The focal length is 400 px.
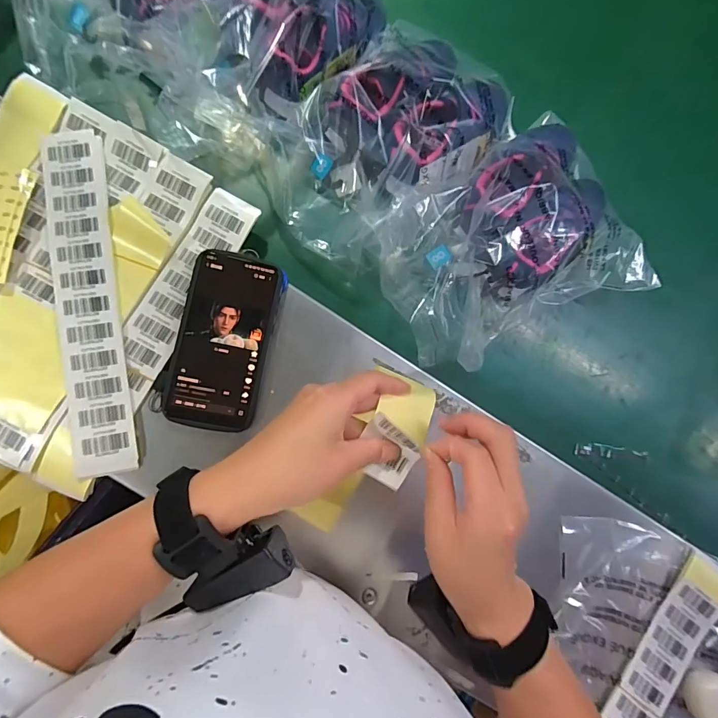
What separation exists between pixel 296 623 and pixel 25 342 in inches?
13.18

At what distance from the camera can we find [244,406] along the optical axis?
15.05 inches

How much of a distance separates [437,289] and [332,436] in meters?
0.145

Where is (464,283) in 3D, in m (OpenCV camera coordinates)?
(0.111, -0.080, 0.424)

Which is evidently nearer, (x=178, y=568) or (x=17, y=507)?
(x=178, y=568)

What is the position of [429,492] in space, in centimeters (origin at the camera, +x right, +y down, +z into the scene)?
(5.1, 9.5, 28.8)

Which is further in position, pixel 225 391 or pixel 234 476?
pixel 225 391

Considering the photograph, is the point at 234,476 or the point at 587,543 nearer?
the point at 234,476

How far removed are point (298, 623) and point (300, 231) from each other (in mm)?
344

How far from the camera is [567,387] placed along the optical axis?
467mm

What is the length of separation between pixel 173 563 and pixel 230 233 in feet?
0.966

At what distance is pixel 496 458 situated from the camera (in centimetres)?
26.9

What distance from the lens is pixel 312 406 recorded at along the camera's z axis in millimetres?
275

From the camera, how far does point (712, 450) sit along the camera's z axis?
489mm

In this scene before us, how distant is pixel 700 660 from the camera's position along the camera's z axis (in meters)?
0.413

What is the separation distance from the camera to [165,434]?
1.718 ft

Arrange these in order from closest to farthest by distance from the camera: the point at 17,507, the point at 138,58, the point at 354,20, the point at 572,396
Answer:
the point at 138,58, the point at 354,20, the point at 572,396, the point at 17,507

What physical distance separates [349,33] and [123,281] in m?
0.334

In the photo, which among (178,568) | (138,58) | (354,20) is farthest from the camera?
(354,20)

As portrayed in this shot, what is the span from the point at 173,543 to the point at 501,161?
0.435m

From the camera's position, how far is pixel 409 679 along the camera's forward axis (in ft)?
0.850

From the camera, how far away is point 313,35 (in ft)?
1.280

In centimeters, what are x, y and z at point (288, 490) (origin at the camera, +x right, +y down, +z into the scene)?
(-4.5, 8.3, 25.7)
